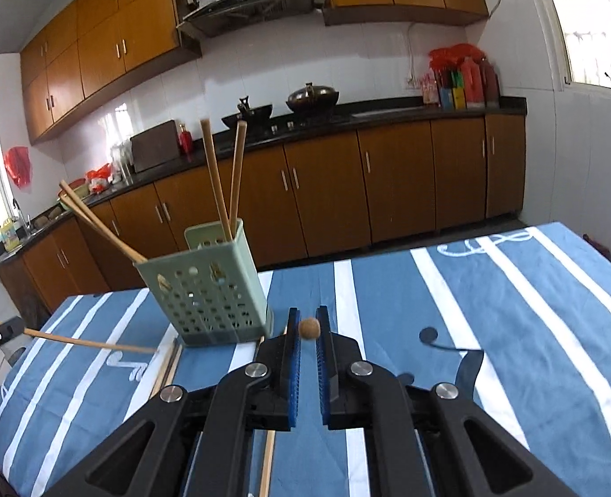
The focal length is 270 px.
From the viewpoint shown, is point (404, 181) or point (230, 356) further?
point (404, 181)

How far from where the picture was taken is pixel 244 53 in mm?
1515

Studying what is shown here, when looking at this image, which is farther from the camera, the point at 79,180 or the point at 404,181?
the point at 79,180

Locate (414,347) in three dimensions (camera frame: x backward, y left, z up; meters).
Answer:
(-0.274, -0.120, -0.110)

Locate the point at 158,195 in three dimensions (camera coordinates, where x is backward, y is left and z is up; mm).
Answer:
(-1392, 839, 304)

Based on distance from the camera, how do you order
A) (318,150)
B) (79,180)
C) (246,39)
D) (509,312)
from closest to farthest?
(509,312)
(318,150)
(246,39)
(79,180)

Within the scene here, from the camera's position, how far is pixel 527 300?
0.275 metres

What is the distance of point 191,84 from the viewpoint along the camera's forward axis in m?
1.592

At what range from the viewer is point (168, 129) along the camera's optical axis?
66.46 inches

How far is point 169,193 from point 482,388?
1.578m

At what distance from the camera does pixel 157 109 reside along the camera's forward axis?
1.657 m

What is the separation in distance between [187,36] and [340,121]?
1152 millimetres

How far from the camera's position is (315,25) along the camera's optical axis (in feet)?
4.700

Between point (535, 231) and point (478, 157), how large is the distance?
1.196 meters

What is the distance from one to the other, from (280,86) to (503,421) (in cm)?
197.5

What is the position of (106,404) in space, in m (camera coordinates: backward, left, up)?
(-0.252, 0.268, -0.210)

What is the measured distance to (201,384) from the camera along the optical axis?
0.924ft

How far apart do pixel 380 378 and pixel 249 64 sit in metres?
2.016

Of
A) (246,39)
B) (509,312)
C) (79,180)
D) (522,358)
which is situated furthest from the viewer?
(79,180)

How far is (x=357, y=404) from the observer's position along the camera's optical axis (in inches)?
2.50

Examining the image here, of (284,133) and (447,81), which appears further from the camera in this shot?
(447,81)

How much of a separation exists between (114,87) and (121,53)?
288 millimetres

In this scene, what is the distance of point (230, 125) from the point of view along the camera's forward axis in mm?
1462
